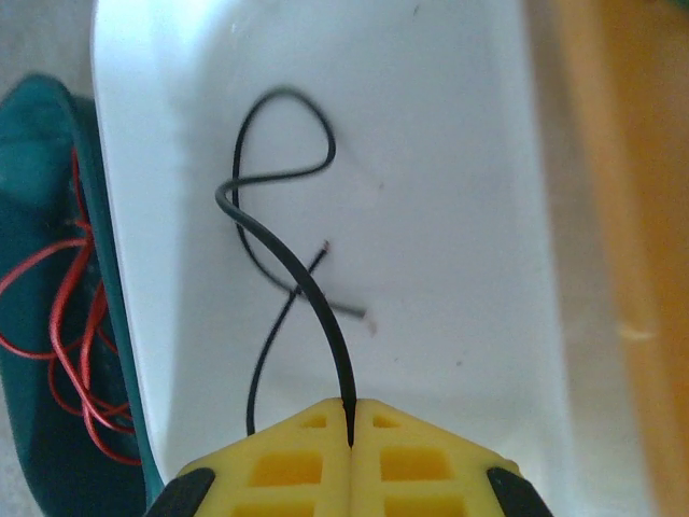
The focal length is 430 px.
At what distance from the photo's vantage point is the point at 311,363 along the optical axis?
0.21 meters

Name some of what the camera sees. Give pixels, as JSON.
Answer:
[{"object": "black cable", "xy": [282, 170]}]

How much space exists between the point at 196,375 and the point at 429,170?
5.35 inches

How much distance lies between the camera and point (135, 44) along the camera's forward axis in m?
0.17

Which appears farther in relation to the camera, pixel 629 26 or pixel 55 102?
pixel 55 102

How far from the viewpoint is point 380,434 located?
2.91 inches

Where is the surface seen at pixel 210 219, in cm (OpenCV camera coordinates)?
(-6.6, -2.1, 20.7)

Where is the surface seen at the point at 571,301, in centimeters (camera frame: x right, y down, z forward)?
(7.6, 1.3, 14.2)

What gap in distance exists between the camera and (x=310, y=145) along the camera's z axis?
191 millimetres

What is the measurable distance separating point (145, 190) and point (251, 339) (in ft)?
0.29

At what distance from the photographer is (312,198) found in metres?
0.19

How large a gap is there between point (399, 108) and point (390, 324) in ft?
0.29

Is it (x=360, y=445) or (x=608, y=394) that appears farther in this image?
(x=608, y=394)

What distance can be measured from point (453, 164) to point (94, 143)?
0.16 metres

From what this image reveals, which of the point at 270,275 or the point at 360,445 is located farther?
the point at 270,275

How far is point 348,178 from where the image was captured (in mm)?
183

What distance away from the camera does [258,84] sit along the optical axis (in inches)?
7.91

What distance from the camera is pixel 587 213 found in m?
0.14
